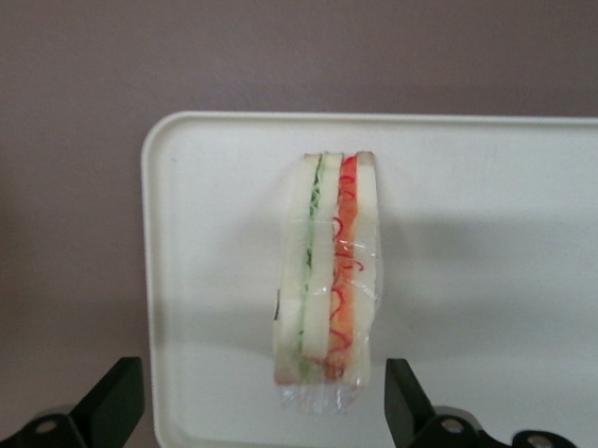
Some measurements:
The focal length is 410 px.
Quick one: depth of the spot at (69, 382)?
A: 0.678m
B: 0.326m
B

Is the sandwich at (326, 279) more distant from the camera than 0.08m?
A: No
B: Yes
B

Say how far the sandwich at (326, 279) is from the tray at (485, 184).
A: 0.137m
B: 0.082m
A

